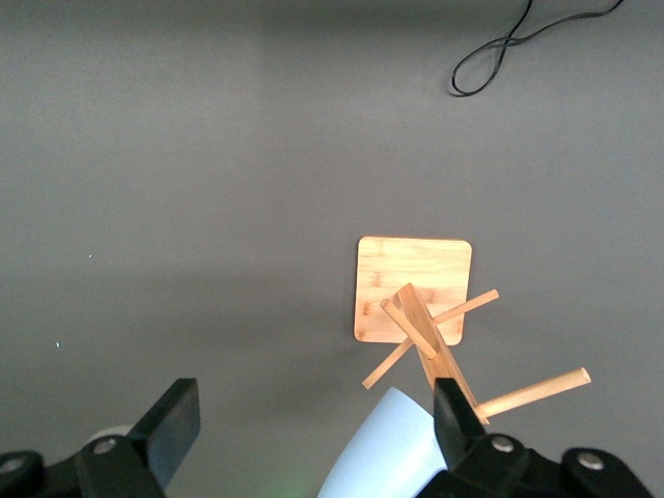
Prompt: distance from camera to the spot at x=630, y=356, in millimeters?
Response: 606 mm

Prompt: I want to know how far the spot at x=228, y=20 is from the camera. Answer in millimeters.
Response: 514 mm

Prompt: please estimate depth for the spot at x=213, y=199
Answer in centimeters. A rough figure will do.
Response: 57 cm

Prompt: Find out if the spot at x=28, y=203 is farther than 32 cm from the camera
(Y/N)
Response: Y

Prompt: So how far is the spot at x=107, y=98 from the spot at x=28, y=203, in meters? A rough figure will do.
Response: 0.20 m

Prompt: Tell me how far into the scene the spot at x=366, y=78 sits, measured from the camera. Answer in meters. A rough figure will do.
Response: 0.53 m

